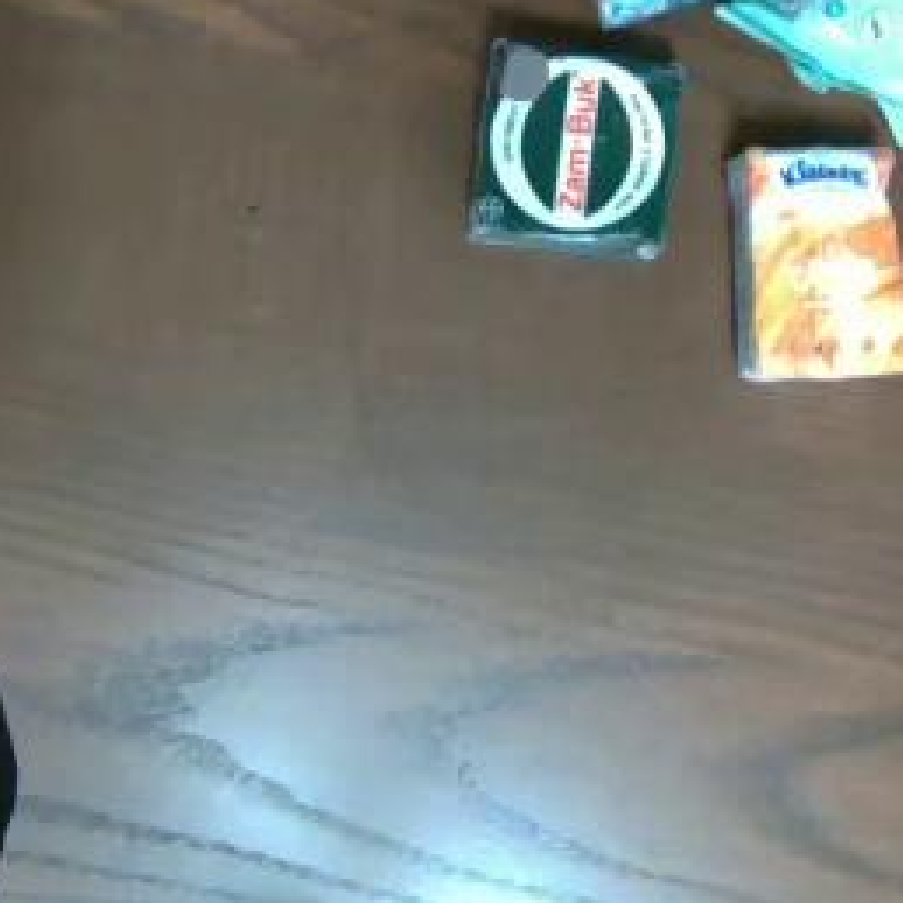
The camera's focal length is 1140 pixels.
grip width for the orange pack at [817, 239]: 2.0 inches
object width the green box: 2.4 inches
straight-line distance the orange pack at [817, 239] to the green box at [586, 106]: 3.3 inches
